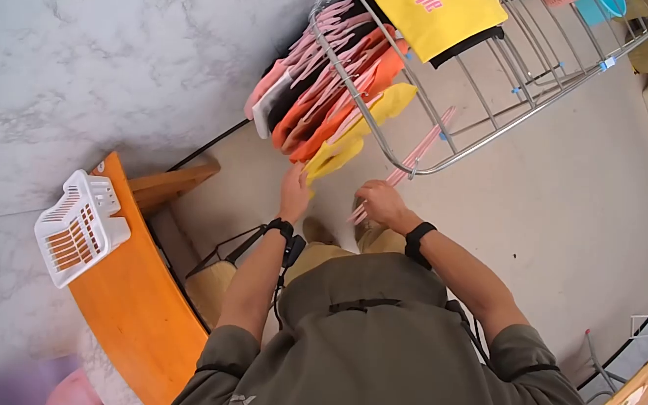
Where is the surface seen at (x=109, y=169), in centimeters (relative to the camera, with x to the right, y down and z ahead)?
(-65.1, -8.4, 73.8)

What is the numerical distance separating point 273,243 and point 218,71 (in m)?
0.61

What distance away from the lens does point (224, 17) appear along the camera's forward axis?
0.58 metres

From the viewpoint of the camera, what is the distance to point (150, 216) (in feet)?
4.70

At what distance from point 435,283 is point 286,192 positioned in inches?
13.66

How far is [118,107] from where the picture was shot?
658 millimetres

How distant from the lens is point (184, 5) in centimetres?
46.8

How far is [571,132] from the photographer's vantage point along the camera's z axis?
1.14 metres

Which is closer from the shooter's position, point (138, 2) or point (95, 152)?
point (138, 2)

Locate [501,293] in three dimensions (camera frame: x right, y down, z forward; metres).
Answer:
(0.240, 0.130, 0.350)

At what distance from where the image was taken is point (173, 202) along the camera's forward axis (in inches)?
52.72

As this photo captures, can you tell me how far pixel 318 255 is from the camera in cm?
64.2

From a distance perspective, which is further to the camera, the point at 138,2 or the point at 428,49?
the point at 428,49

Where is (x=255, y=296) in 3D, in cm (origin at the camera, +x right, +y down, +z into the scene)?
(-10.2, 14.0, 42.4)

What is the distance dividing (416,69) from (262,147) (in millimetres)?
850

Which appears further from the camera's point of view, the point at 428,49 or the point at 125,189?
the point at 125,189

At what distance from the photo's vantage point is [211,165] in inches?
55.09

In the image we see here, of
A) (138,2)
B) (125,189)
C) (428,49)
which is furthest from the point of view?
(125,189)

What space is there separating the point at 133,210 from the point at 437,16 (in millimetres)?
915

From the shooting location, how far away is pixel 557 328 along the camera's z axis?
4.872ft

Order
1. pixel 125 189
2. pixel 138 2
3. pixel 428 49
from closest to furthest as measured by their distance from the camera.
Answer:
pixel 138 2 < pixel 428 49 < pixel 125 189

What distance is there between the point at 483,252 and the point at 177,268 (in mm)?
1643

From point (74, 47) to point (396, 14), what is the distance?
26.31 inches
